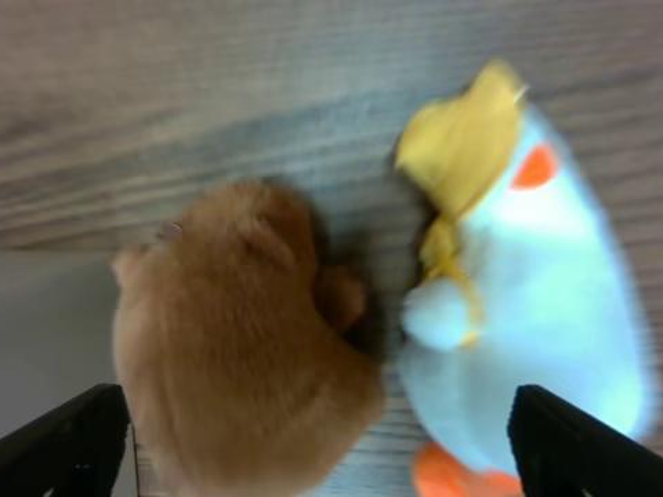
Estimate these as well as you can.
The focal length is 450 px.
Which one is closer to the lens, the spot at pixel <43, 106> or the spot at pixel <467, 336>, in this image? the spot at pixel <467, 336>
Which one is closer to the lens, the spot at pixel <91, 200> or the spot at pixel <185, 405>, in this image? the spot at pixel <185, 405>
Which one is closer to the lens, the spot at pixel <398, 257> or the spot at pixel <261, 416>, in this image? the spot at pixel <261, 416>
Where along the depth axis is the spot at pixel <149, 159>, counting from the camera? 200 millimeters
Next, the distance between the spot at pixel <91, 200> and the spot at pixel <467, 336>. 175 millimeters
